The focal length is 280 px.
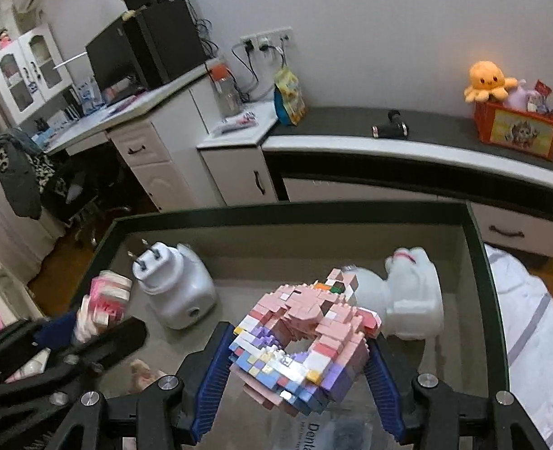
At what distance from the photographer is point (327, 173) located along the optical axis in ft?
3.26

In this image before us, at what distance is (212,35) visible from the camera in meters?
1.09

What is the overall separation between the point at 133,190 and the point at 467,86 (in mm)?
2193

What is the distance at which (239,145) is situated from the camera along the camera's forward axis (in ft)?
3.40

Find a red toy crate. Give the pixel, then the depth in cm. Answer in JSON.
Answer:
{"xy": [517, 127], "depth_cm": 63.4}

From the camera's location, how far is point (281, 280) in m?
0.20

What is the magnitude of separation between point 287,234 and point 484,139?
0.96m

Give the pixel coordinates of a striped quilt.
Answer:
(549, 356)

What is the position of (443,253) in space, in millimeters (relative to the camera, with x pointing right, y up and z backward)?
(107, -16, -155)

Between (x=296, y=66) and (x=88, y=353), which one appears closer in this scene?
(x=88, y=353)

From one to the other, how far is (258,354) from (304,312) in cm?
2.3

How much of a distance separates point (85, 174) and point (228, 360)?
184.7cm

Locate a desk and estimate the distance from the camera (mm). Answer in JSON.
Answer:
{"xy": [142, 107], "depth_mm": 859}

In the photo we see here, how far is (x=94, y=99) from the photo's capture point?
1588 millimetres

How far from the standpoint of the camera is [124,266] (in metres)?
0.23

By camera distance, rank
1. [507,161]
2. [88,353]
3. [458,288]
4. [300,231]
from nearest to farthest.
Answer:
[88,353]
[458,288]
[300,231]
[507,161]

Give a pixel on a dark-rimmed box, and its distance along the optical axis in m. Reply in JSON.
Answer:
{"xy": [477, 238], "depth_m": 0.120}

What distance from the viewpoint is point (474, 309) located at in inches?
4.48

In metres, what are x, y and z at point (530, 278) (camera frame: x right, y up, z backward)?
(0.190, -0.033, -0.142)

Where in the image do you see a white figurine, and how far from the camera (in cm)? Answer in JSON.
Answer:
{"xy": [413, 296], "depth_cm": 11.5}

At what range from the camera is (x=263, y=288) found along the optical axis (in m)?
0.20

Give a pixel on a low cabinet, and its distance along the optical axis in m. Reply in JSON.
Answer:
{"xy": [413, 152], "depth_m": 0.781}

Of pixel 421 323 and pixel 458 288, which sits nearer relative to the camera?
pixel 421 323
